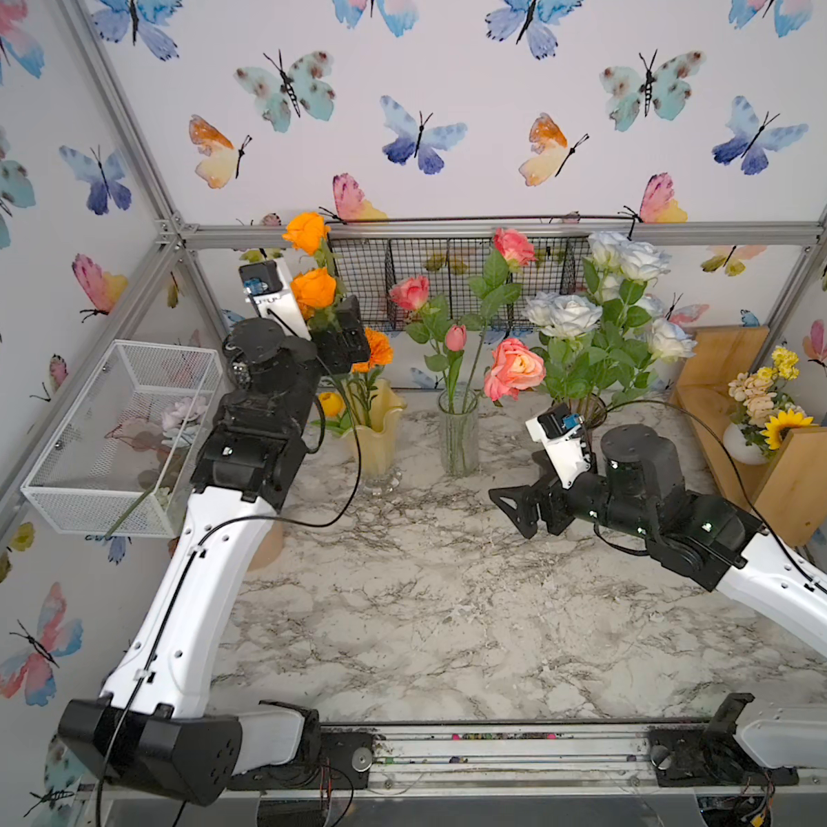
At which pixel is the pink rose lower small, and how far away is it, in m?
(455, 338), 0.873 m
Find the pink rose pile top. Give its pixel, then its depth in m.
(515, 367), 0.666 m
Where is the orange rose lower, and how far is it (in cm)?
(307, 233), 82.8 cm
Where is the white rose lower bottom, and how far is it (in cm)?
(575, 364), 83.8 cm
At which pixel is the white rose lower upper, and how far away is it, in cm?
(539, 307), 81.3 cm
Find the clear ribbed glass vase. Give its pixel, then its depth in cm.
(459, 411), 99.0 cm
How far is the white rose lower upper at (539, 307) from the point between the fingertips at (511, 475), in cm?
28.5
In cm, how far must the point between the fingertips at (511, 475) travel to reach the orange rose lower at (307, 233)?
50.8
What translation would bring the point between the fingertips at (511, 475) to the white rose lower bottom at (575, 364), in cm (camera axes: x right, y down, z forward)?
11.4, -16.8, 14.4
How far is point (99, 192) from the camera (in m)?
0.802
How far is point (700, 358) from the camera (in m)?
1.083
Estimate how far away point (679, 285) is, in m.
1.071
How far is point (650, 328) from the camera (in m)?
0.779
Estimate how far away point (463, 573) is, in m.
0.946
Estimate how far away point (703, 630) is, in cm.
87.9
